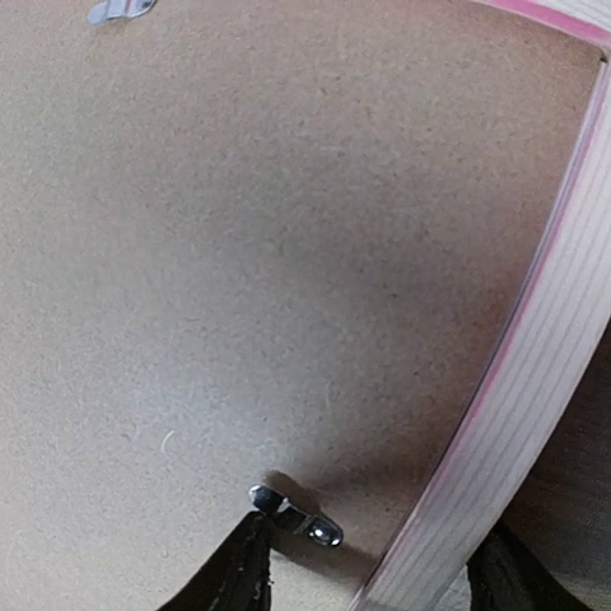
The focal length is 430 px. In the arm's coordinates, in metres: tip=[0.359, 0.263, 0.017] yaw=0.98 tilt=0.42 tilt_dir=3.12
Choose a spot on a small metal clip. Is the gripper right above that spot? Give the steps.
Small metal clip: pixel (294, 521)
Where the gripper would land: (370, 534)
Error right in the picture ≈ -0.017 m
Error up in the picture ≈ 0.004 m
Picture right, in the arm's axes = (cos(yaw), sin(yaw)) = (cos(0.98), sin(0.98)) = (0.557, 0.830)
Picture up, in the arm's axes = (-sin(yaw), cos(yaw)) = (-0.830, 0.557)
Move = error right · picture right + error up · picture up = -0.017 · (0.557, 0.830) + 0.004 · (-0.830, 0.557) = (-0.013, -0.012) m
Target = tip + move = (0.359, 0.263) + (-0.013, -0.012) = (0.346, 0.251) m
Length of the move = √((-0.013)² + (-0.012)²) = 0.018 m
Lined up (within 0.02 m)? 0.018 < 0.02, so yes
